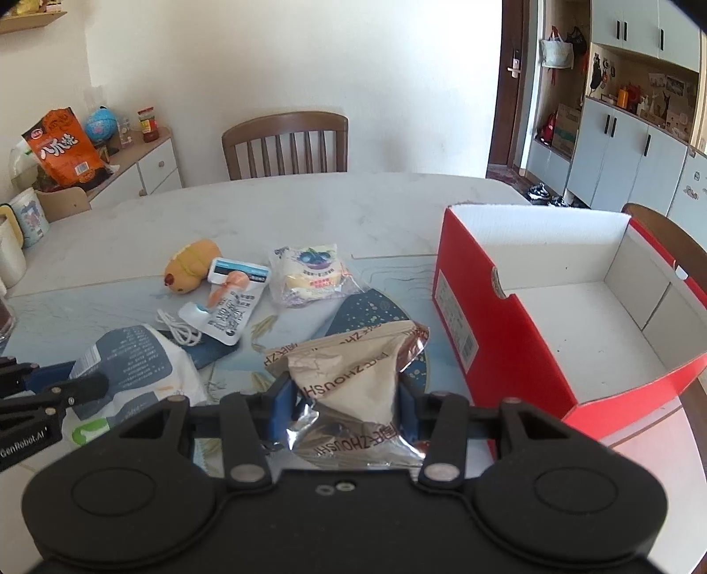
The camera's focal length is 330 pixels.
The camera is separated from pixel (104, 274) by 40.6 cm.
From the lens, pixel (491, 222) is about 29.2 cm away.
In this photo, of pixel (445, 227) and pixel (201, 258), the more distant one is pixel (201, 258).
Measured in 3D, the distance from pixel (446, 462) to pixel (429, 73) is 130.2 cm.
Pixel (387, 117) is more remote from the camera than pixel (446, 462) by 104.1 cm.
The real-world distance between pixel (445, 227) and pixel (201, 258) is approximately 26.8 cm.
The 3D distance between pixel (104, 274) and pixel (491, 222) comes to 52.6 cm.
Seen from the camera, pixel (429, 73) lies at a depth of 97.7 cm.
